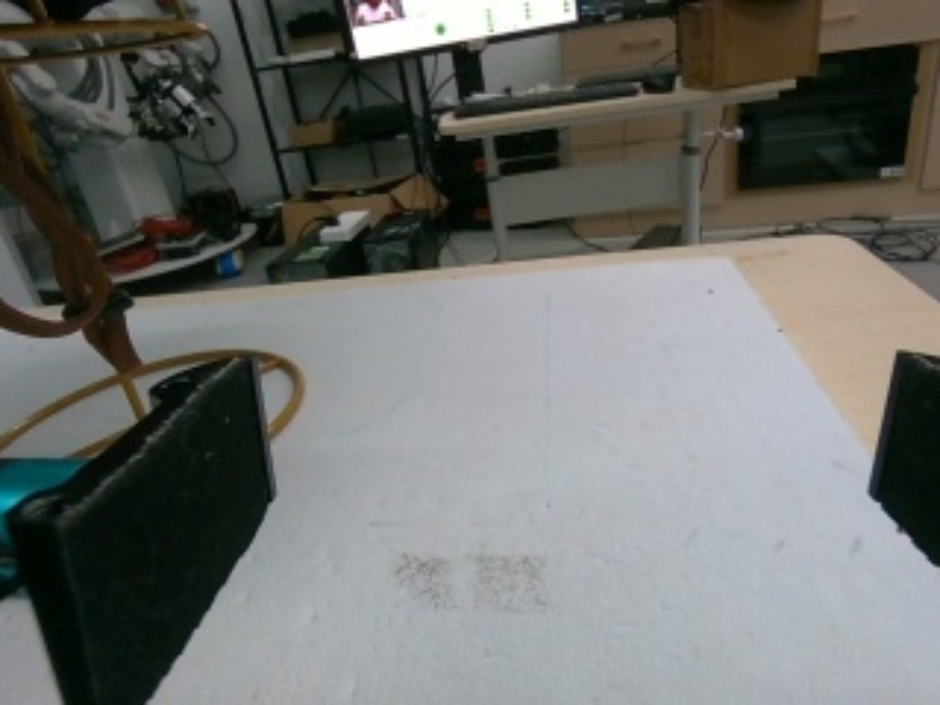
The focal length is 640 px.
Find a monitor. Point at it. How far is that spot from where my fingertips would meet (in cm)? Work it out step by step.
Where the fingertips would meet: pixel (551, 389), depth ≈ 11.2 cm
Monitor: pixel (400, 30), depth ≈ 169.6 cm
Forward = object depth − fingertip depth = 169.6 − 11.2 = 158.4 cm
Right of the fingertips ≈ -27.6 cm
Down from the fingertips ≈ -86.3 cm
Distance = √(forward² + right² + down²) = √(158.4² + (-27.6)² + (-86.3)²) = 182.5 cm
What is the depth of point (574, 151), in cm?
252.9
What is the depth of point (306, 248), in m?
1.77
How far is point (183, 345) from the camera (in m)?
0.43
